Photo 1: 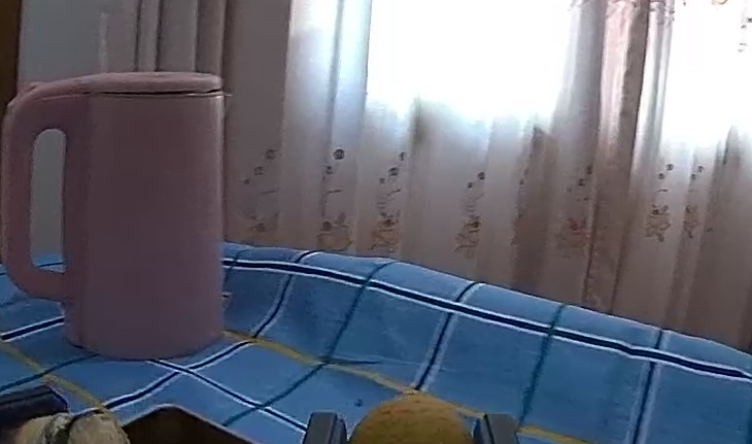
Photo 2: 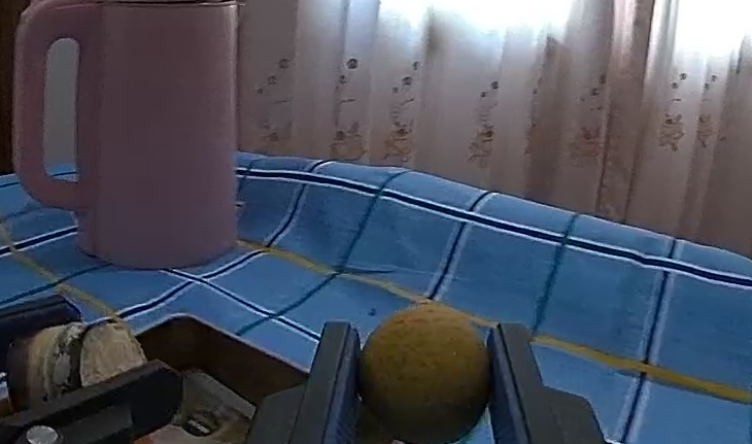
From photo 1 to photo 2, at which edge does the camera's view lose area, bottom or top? top
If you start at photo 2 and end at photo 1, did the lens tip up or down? up
